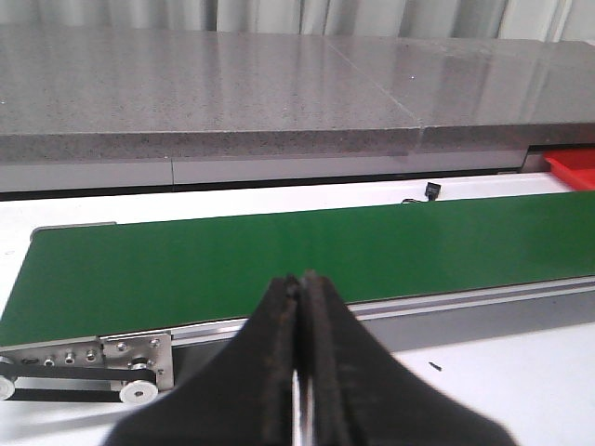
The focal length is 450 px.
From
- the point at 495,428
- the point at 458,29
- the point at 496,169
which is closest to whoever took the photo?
the point at 495,428

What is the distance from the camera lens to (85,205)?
24.31 inches

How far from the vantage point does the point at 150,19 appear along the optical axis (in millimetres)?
1096

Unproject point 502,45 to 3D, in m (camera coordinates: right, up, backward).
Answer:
(0.564, 0.433, -1.270)

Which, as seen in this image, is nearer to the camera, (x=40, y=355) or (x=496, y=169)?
(x=40, y=355)

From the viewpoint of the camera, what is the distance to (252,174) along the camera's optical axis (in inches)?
27.11

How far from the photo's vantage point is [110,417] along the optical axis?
1.209 ft

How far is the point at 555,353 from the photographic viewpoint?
1.495ft

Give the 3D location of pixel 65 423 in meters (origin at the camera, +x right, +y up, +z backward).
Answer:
(-0.183, -0.174, -0.361)

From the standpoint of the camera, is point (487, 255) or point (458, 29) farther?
point (458, 29)

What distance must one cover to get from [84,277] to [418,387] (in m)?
0.39

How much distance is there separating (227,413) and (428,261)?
0.42 m

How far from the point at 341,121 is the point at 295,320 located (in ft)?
2.01

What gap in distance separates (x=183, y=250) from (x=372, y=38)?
37.77 inches

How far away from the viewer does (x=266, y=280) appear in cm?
41.9

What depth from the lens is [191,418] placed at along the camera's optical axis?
6.1cm

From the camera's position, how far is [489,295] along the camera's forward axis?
0.43 metres

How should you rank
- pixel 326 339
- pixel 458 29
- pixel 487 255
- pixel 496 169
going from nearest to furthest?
pixel 326 339, pixel 487 255, pixel 496 169, pixel 458 29

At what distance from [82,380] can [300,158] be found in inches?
16.88

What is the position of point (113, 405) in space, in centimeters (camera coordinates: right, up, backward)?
(-15.0, -16.5, -37.4)

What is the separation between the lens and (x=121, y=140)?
603 mm

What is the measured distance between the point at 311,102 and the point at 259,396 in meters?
0.71

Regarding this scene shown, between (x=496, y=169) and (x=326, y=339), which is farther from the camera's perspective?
(x=496, y=169)
